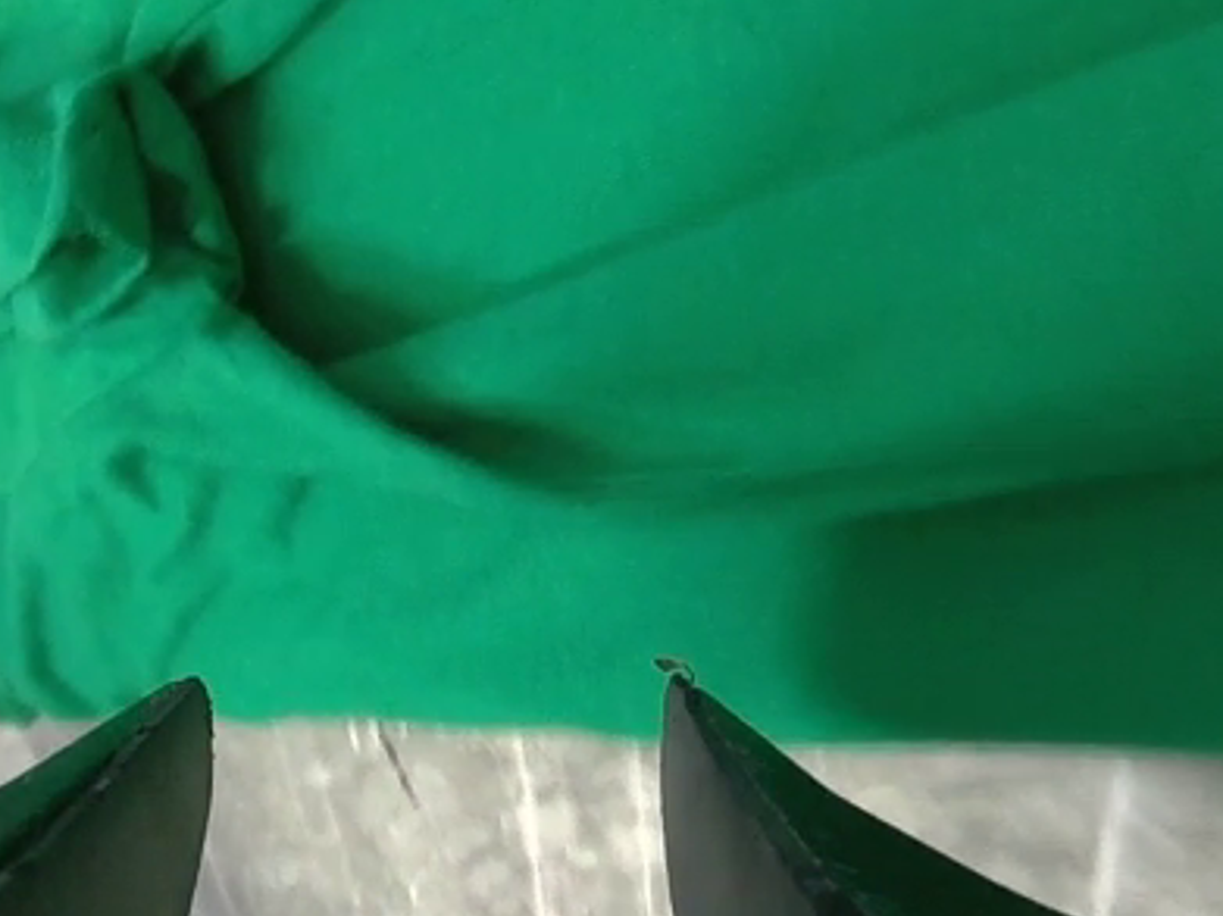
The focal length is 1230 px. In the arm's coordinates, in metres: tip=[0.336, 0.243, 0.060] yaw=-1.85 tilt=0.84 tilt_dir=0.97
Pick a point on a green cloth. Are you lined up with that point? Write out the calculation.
Green cloth: at (455, 273)
Spot straight below the gripper: (659, 574)
Offset right in the image ≈ -0.041 m
Offset up in the image ≈ 0.033 m
Image right, in the arm's axes = (cos(yaw), sin(yaw)) = (cos(-1.85), sin(-1.85)) = (-0.276, -0.961)
Image up, in the arm's axes = (-sin(yaw), cos(yaw)) = (0.961, -0.276)
Move = offset right * image right + offset up * image up = -0.041 * (-0.276, -0.961) + 0.033 * (0.961, -0.276) = (0.043, 0.030) m
New position = tip + move = (0.336, 0.243) + (0.043, 0.030) = (0.379, 0.273) m
Distance to move = sqrt(0.043^2 + 0.030^2) = 0.052 m
Lined up (within 0.02 m)? 0.052 >= 0.02, so no
